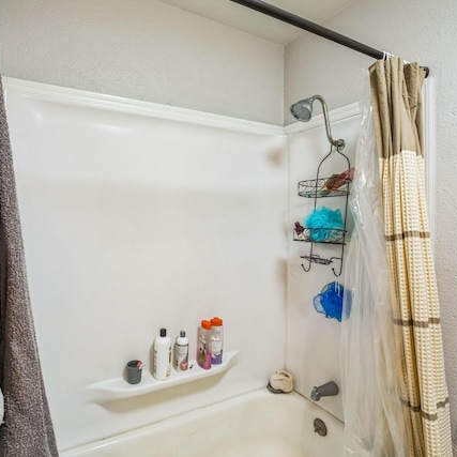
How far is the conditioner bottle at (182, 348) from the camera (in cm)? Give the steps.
Edge pixels: (181, 330), (181, 371)
True size: about 19.1 cm
Size in pixels = 371 - 330 = 41 px
Focal length: about 280 px
Distance from the camera = focal length * true size / size in pixels = 280 * 19.1 / 41 = 130.4 cm
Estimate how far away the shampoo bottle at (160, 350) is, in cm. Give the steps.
Edge pixels: (162, 327), (161, 380)
True size: about 23.3 cm
Size in pixels = sqrt((162 - 161)^2 + (380 - 327)^2) = 53 px
Distance from the camera = focal length * true size / size in pixels = 280 * 23.3 / 53 = 123.1 cm
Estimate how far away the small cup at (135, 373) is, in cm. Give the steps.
Edge pixels: (134, 359), (134, 385)
True size: about 10.8 cm
Size in pixels = 385 - 359 = 26 px
Distance from the camera = focal length * true size / size in pixels = 280 * 10.8 / 26 = 116.3 cm
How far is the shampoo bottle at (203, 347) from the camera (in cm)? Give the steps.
Edge pixels: (204, 319), (203, 369)
True size: about 24.0 cm
Size in pixels = sqrt((204 - 203)^2 + (369 - 319)^2) = 50 px
Distance from the camera = focal length * true size / size in pixels = 280 * 24.0 / 50 = 134.4 cm
